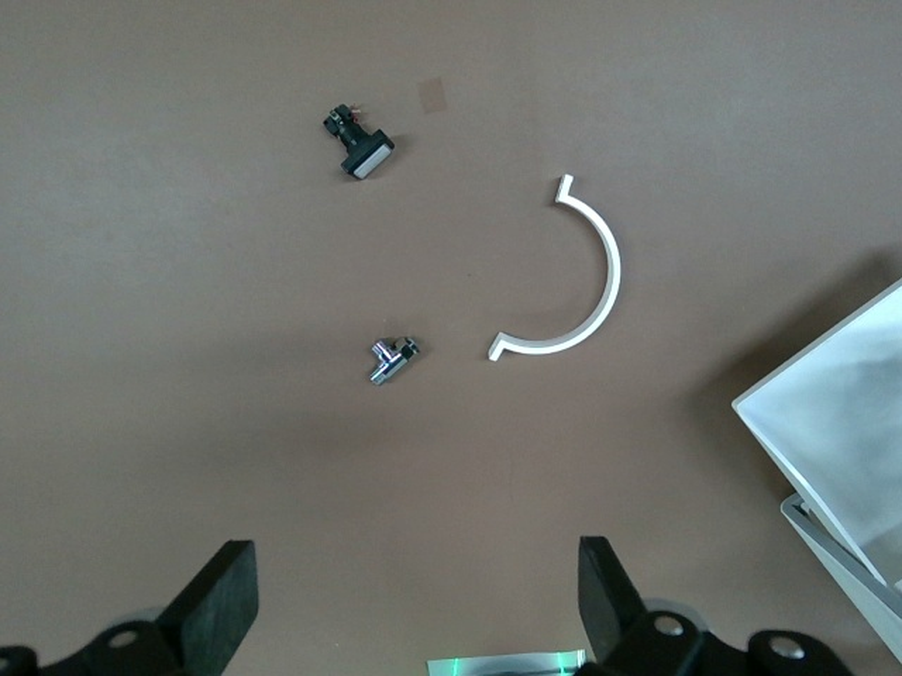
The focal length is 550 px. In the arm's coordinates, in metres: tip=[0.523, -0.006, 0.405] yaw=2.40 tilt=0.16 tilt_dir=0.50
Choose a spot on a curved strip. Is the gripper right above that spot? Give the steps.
Curved strip: at (505, 341)
Where the gripper would land: (465, 309)
Offset right in the image ~ 0.039 m
Offset up in the image ~ -0.031 m
Image right, in the arm's axes = (cos(yaw), sin(yaw)) = (cos(2.40), sin(2.40)) = (-0.737, 0.675)
Image up, in the arm's axes = (-sin(yaw), cos(yaw)) = (-0.675, -0.737)
Move = offset right * image right + offset up * image up = 0.039 * (-0.737, 0.675) + (-0.031) * (-0.675, -0.737) = (-0.008, 0.049) m
New position = tip + move = (0.523, -0.006) + (-0.008, 0.049) = (0.515, 0.043) m
Length of the move = sqrt((-0.008)**2 + 0.049**2) = 0.050 m
Lined up (within 0.02 m)? 0.050 >= 0.02, so no
